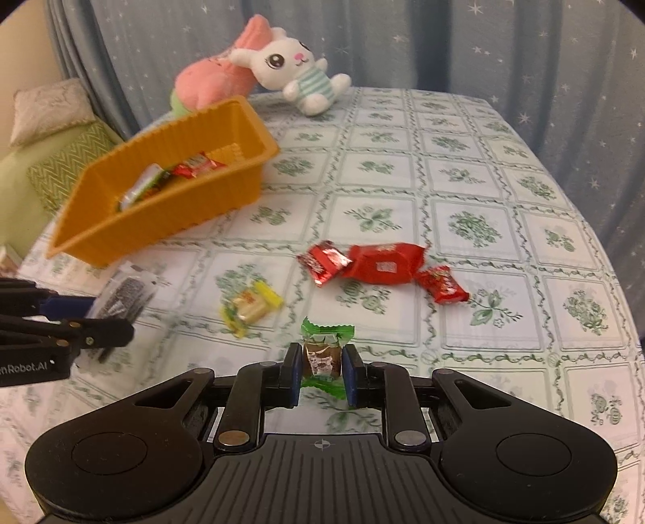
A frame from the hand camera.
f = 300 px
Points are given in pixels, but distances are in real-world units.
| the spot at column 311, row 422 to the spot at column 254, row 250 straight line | 16 cm |
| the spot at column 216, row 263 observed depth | 26 cm |
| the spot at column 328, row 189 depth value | 31 cm |
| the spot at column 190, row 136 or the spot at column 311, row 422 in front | The spot at column 311, row 422 |
